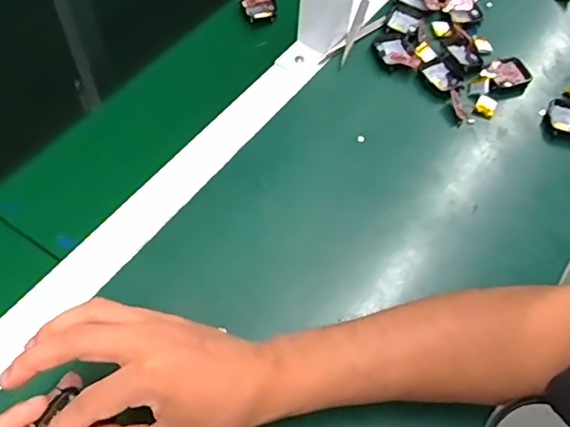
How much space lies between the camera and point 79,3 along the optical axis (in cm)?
84.0

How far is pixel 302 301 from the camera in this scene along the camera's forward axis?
44.8cm

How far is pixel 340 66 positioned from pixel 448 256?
0.724 feet

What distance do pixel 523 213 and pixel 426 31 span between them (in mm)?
226

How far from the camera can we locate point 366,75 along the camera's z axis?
1.879ft

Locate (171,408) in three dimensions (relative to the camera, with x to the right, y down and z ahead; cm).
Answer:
(-6.3, 10.8, 31.9)

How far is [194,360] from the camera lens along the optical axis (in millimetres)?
332

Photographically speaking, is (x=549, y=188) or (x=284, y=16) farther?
(x=284, y=16)

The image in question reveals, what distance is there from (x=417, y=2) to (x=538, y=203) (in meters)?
0.26

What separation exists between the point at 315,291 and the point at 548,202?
0.23m

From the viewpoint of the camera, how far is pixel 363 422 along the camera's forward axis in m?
0.40

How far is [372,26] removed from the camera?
0.61 metres

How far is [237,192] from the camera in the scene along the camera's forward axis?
502 mm

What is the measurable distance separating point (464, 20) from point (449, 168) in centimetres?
19.2

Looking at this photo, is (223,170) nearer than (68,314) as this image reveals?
No

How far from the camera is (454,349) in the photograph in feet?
1.19

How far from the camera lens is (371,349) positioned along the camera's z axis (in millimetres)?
365

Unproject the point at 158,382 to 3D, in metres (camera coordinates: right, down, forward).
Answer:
(-0.070, 0.094, 0.318)

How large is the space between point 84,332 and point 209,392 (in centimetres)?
7.9

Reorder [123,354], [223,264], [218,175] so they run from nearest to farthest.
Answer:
1. [123,354]
2. [223,264]
3. [218,175]

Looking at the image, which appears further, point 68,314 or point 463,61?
point 463,61

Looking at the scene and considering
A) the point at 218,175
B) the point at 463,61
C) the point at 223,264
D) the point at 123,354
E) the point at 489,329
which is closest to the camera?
the point at 123,354

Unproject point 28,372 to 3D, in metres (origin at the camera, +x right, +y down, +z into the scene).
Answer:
(-0.145, 0.090, 0.326)
